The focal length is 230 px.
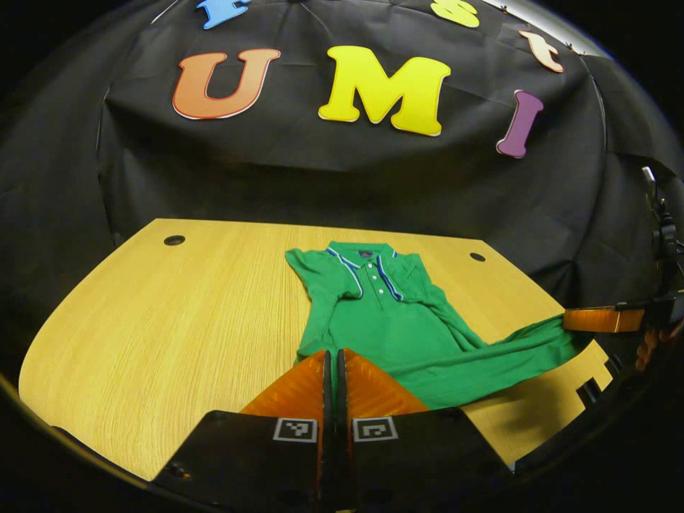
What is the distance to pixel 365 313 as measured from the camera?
0.34 metres

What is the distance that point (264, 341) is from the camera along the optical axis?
26.9cm

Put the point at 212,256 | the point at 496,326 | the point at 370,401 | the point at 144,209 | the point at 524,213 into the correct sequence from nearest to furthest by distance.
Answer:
the point at 370,401 → the point at 496,326 → the point at 212,256 → the point at 144,209 → the point at 524,213

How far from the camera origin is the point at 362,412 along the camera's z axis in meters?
0.07

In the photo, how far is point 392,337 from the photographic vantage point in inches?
11.78

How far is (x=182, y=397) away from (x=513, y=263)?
0.99m

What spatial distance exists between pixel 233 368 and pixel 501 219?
84.8 cm

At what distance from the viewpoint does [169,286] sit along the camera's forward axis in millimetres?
315

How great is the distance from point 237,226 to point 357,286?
1.229 feet

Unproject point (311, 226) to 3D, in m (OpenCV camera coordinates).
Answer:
(-0.084, -0.092, 0.614)

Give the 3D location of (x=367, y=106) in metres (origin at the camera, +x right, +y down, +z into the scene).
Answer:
(0.069, -0.432, 0.461)

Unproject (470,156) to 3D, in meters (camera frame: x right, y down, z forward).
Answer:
(0.391, -0.343, 0.549)

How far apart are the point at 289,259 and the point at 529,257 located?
2.750 feet

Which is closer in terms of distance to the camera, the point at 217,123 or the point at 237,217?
the point at 217,123

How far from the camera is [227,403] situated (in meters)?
0.18

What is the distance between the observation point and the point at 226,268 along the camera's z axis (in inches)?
15.37

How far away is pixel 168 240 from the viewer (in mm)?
435

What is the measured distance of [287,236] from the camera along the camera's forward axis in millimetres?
544

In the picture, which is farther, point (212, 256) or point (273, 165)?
point (273, 165)

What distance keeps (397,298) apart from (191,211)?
23.68 inches

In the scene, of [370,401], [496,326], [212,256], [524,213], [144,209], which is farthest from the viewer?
[524,213]

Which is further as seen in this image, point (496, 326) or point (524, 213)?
point (524, 213)

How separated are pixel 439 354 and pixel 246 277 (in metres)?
0.35
